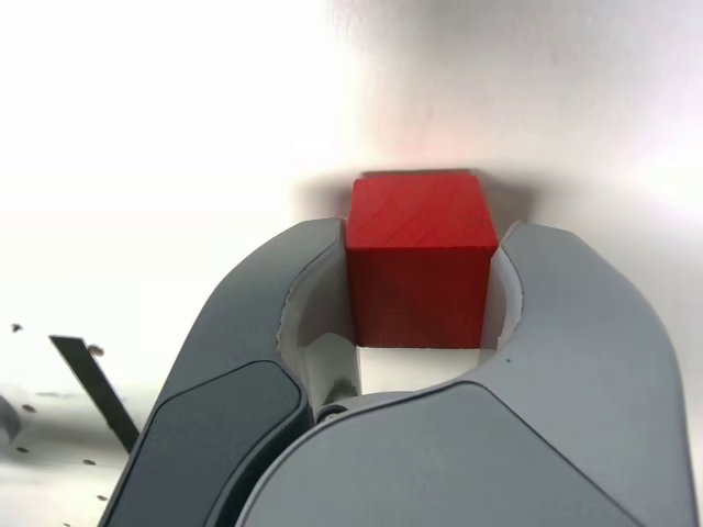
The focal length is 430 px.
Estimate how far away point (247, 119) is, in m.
0.143
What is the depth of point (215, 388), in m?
0.072
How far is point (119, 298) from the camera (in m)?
0.205
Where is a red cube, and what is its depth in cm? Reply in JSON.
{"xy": [419, 258], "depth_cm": 10.9}
